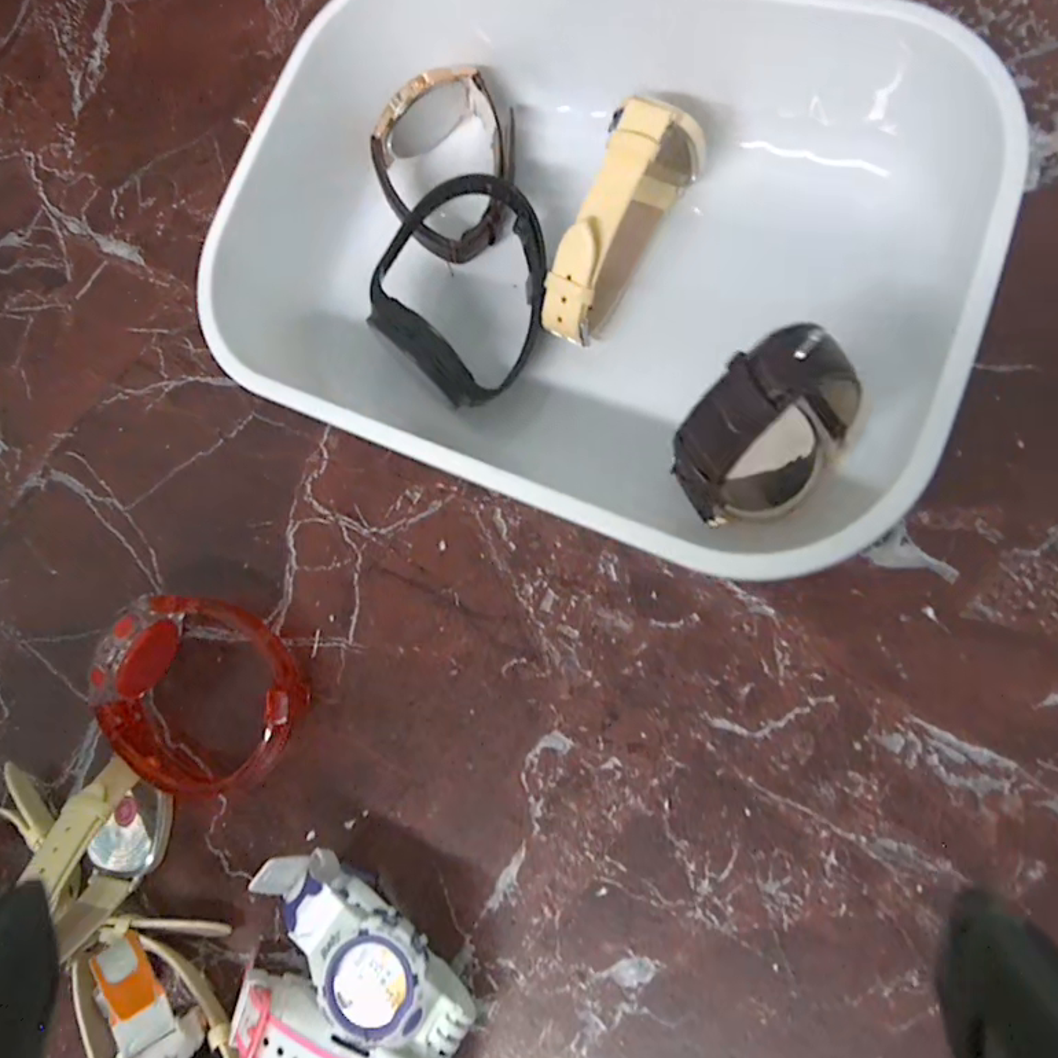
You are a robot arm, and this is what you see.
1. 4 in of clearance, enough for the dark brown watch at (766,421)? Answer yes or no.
Yes
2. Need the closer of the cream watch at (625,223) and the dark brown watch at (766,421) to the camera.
The dark brown watch
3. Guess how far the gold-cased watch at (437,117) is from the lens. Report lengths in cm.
37.1 cm
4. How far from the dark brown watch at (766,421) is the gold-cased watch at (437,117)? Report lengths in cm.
18.7 cm
